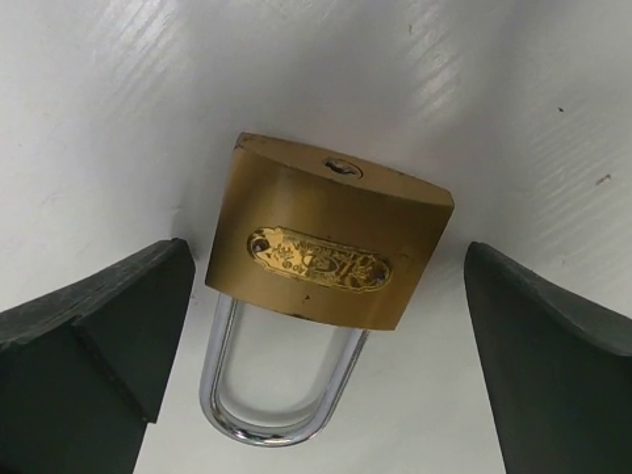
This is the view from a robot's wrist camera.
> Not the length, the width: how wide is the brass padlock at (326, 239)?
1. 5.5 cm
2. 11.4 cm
1
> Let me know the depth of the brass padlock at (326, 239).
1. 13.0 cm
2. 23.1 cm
1
